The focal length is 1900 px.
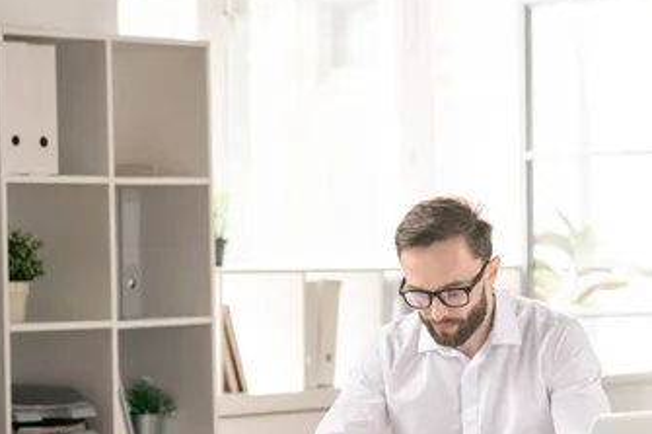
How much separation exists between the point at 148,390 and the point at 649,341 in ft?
5.16

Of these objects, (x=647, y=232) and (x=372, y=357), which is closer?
(x=372, y=357)

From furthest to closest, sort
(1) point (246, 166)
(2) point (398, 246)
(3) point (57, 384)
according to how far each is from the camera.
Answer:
(1) point (246, 166), (3) point (57, 384), (2) point (398, 246)

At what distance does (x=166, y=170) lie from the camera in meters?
5.17

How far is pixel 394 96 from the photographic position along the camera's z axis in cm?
634

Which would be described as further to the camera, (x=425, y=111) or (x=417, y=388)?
(x=425, y=111)

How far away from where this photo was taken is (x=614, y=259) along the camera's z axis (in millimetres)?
5798

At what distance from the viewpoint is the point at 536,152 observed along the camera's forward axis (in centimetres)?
592

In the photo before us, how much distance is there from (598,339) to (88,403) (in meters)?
1.73

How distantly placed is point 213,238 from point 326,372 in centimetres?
82

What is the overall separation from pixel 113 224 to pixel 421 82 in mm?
1822

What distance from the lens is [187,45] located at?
5.10 m

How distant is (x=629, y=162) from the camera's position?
579 centimetres

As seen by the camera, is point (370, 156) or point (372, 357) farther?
point (370, 156)

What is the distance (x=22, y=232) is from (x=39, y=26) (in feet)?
1.87

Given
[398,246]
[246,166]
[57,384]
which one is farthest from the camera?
[246,166]

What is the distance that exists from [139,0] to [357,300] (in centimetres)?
115

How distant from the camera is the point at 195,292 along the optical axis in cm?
511

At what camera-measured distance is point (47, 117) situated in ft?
15.8

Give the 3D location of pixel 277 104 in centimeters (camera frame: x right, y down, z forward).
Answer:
(-15, -36, 604)

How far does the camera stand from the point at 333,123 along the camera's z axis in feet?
20.3

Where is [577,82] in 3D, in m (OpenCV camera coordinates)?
(0.77, -0.41, 5.83)

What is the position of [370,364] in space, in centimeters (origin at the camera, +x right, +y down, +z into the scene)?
(10, 34, 433)
